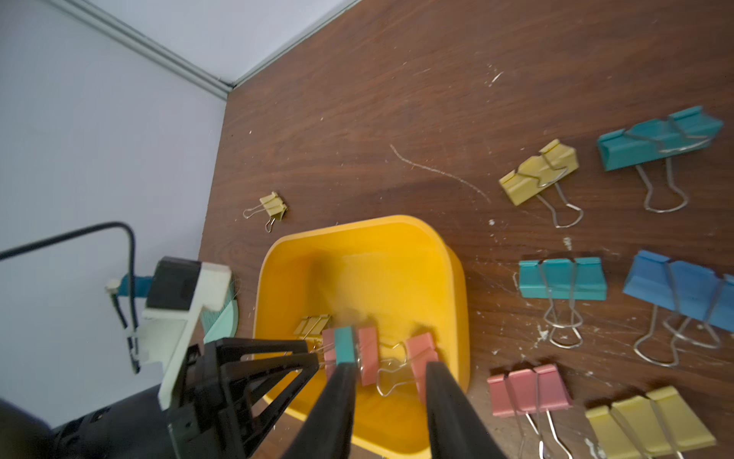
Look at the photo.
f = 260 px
Seen from the wrist camera, should the robot steer its gripper left or right to approach the yellow clip at (671, 416)? -> right
Which is nearer to bumping into the top border of the picture: the teal clip at (590, 285) or the yellow clip at (671, 416)? -> the teal clip
